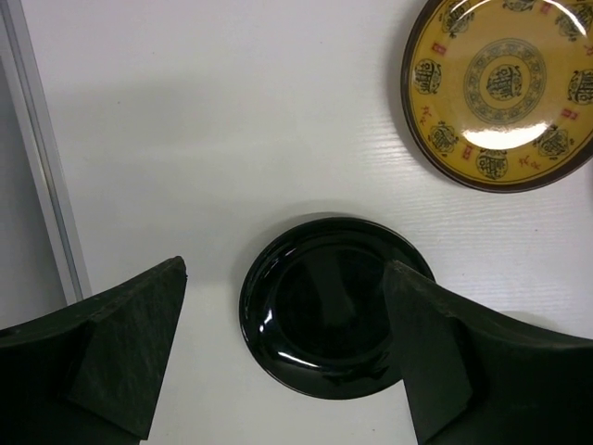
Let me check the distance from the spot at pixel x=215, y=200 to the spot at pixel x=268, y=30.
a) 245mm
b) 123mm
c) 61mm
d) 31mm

b) 123mm

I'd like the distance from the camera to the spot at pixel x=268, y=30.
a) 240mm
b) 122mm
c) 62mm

a) 240mm

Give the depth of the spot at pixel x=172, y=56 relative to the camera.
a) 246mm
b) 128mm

a) 246mm

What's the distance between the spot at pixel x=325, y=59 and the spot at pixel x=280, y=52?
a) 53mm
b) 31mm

b) 31mm

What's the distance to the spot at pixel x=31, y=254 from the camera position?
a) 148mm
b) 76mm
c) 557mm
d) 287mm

d) 287mm

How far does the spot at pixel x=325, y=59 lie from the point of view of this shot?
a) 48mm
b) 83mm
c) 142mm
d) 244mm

d) 244mm

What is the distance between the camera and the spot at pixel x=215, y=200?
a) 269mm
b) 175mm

a) 269mm

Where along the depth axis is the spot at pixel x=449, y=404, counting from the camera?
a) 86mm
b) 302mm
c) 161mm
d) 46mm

a) 86mm

